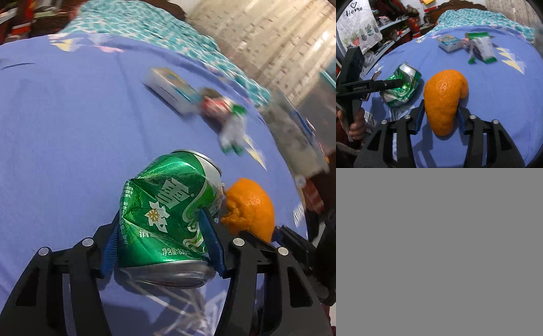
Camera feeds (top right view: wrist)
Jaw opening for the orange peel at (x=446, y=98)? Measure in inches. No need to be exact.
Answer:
2 inches
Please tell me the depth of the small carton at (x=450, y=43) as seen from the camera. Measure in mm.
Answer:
227 millimetres
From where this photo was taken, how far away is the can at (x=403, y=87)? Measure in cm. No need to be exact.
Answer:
15 centimetres
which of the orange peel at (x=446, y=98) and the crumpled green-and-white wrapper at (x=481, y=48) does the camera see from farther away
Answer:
The crumpled green-and-white wrapper
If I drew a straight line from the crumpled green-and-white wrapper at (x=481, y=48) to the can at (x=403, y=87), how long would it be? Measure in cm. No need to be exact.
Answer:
20 centimetres
